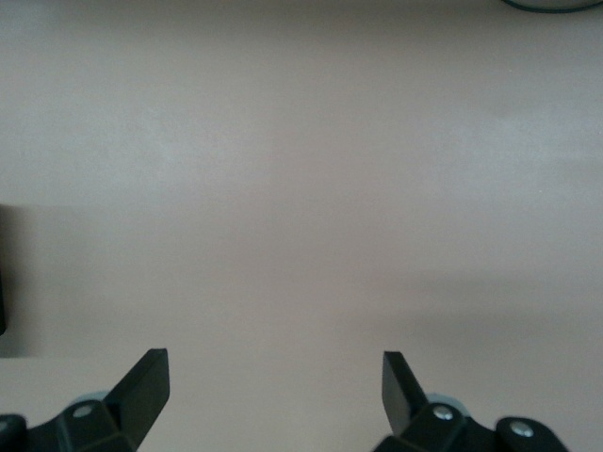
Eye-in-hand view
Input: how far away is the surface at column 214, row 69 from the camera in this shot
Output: about 56.2 centimetres
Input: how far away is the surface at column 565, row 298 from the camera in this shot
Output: about 58.6 centimetres
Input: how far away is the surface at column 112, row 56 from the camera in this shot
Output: about 56.3 centimetres
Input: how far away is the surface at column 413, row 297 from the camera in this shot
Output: about 58.9 centimetres
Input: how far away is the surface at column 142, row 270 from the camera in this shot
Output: about 59.2 centimetres
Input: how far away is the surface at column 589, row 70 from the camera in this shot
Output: about 55.4 centimetres
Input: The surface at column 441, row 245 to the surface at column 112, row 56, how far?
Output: about 59.7 centimetres
